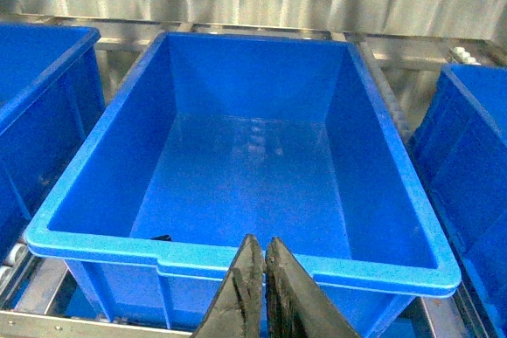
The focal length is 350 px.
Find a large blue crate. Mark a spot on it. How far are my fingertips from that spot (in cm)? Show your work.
Where the fingertips would meet: at (260, 243), depth ≈ 10.2 cm
Large blue crate: at (228, 138), depth ≈ 69.8 cm
Forward = object depth − fingertip depth = 69.8 − 10.2 = 59.6 cm
Right of the fingertips ≈ -1.1 cm
Down from the fingertips ≈ -8.5 cm
Distance = √(forward² + right² + down²) = √(59.6² + (-1.1)² + (-8.5)²) = 60.2 cm
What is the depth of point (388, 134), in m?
0.415
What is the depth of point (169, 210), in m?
0.546
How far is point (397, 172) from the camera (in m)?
0.365
